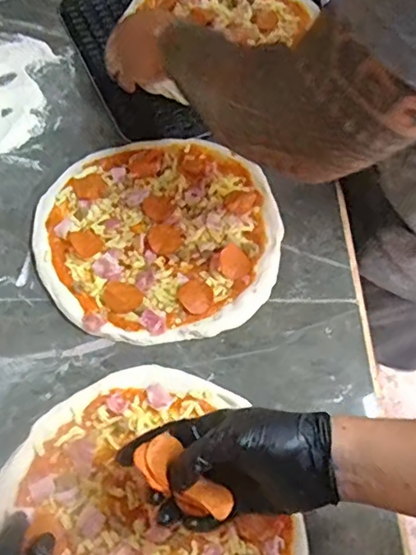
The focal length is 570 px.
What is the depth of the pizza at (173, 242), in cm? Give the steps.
Edge pixels: (30, 241), (282, 241)
Physical size ≈ 28.9 cm
Size in the image = 282 - 30 = 252 px
Depth = focal length * physical size / size in the image = 570 * 28.9 / 252 = 65.4 cm
